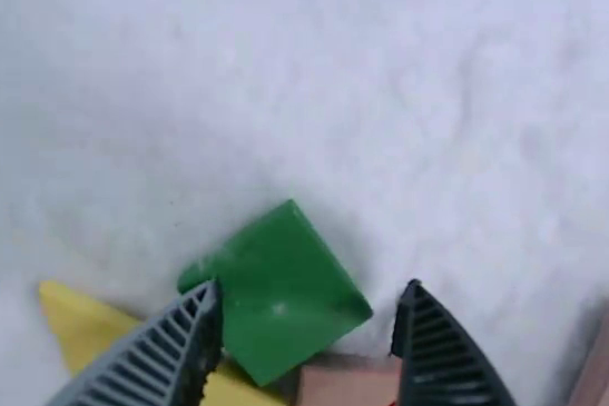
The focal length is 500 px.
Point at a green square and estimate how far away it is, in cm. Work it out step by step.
Pixel: (291, 298)
Edge pixels: (231, 237), (313, 353)
Apparent size = sqrt((313 - 231)**2 + (353 - 237)**2) = 142 px
Actual size ~ 3.6 cm
Distance = focal length * actual size / apparent size = 500 * 3.6 / 142 = 12.7 cm
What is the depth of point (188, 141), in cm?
12.2
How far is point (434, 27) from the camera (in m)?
0.121
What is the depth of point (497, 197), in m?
0.131
